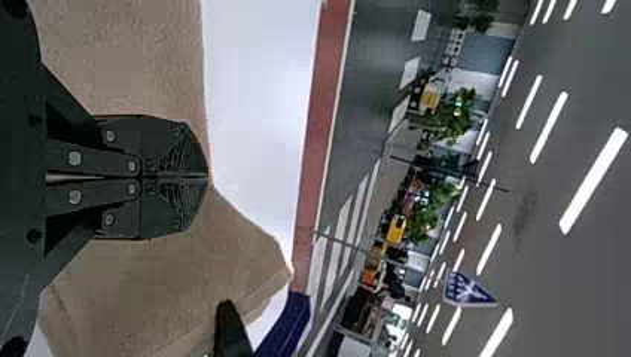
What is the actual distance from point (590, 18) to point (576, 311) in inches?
193.04

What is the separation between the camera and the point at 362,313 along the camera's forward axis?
29.655ft

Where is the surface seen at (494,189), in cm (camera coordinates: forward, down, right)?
(793.0, 31.0, 443.2)

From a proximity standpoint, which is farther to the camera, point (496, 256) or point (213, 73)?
point (496, 256)

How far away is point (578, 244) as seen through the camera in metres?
3.427

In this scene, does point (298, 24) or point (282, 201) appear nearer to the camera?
point (298, 24)

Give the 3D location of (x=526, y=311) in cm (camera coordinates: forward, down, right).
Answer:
(413.1, 174.5, 272.5)

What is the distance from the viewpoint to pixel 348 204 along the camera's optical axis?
529.1cm

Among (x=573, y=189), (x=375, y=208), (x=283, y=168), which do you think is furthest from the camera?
(x=375, y=208)

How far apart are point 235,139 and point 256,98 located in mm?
66

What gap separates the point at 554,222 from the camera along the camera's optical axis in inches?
163.23

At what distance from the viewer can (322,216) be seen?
404.1 cm

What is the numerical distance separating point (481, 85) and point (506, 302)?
369.36 inches

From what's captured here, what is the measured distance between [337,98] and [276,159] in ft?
9.422

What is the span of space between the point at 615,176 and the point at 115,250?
13.914ft

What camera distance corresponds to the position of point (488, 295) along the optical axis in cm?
315.5

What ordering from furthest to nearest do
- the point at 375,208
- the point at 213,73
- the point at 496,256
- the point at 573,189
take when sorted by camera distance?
the point at 375,208
the point at 496,256
the point at 573,189
the point at 213,73

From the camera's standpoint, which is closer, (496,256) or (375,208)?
(496,256)

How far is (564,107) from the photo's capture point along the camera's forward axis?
507.9cm

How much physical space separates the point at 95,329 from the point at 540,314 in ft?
15.559

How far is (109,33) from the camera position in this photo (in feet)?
0.802

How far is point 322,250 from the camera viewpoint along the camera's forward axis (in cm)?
455.7

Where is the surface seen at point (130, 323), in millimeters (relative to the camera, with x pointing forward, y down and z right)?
(232, 106, -135)
